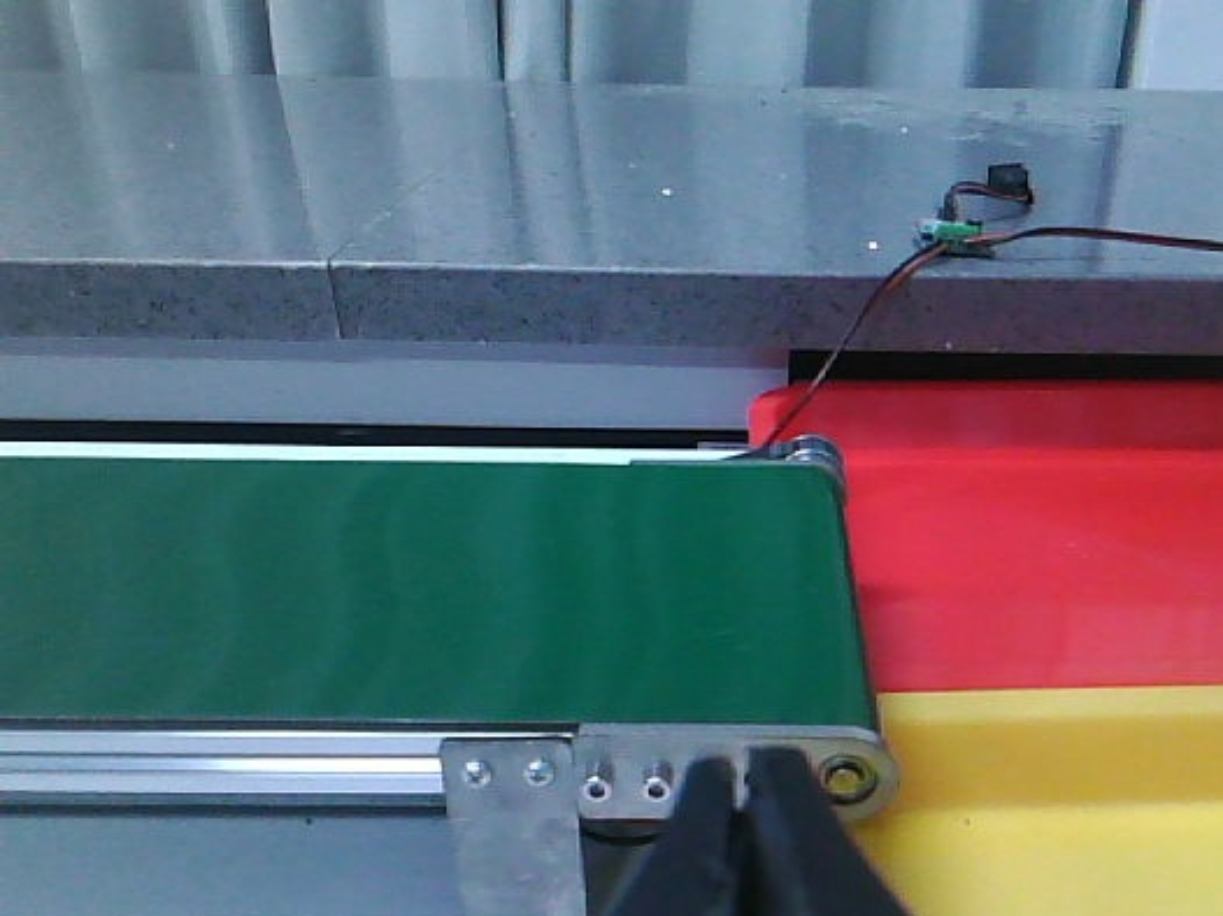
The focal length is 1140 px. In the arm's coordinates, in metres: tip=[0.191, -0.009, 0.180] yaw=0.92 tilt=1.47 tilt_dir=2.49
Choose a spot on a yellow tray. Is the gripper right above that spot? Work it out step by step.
Yellow tray: pixel (1163, 884)
Where the gripper would land: below the image
Offset right in the image ~ 0.115 m
Offset up in the image ~ 0.162 m
Image right, in the arm's axes = (cos(yaw), sin(yaw)) = (cos(0.92), sin(0.92)) = (0.606, 0.796)
Image up, in the arm's axes = (-sin(yaw), cos(yaw)) = (-0.796, 0.606)
Move = offset right * image right + offset up * image up = 0.115 * (0.606, 0.796) + 0.162 * (-0.796, 0.606) = (-0.059, 0.190) m
New position = tip + move = (0.191, -0.009) + (-0.059, 0.190) = (0.132, 0.181) m
Distance to move = sqrt((-0.059)**2 + 0.190**2) = 0.199 m
Lined up (within 0.02 m)? 0.199 >= 0.02, so no
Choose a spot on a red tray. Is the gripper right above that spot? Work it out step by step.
Red tray: pixel (1119, 526)
Where the gripper would land: below the image
Offset right in the image ~ 0.165 m
Offset up in the image ~ 0.381 m
Image right, in the arm's axes = (cos(yaw), sin(yaw)) = (cos(0.92), sin(0.92)) = (0.606, 0.796)
Image up, in the arm's axes = (-sin(yaw), cos(yaw)) = (-0.796, 0.606)
Move = offset right * image right + offset up * image up = 0.165 * (0.606, 0.796) + 0.381 * (-0.796, 0.606) = (-0.203, 0.362) m
New position = tip + move = (0.191, -0.009) + (-0.203, 0.362) = (-0.012, 0.353) m
Distance to move = sqrt((-0.203)**2 + 0.362**2) = 0.415 m
Lined up (within 0.02 m)? 0.415 >= 0.02, so no
